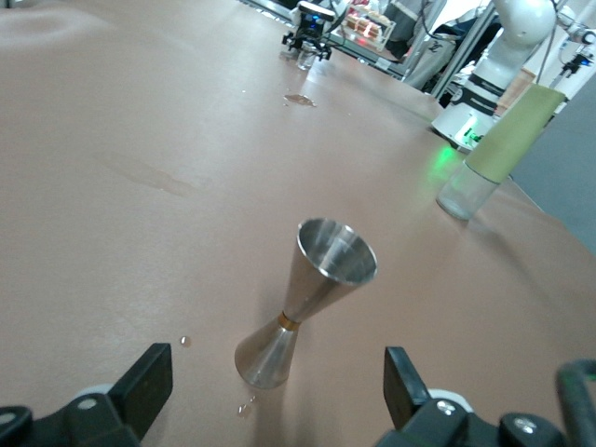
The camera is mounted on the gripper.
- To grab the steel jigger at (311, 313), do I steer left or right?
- Right, I think.
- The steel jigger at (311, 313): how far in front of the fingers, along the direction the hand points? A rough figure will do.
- Looks like 2 inches.
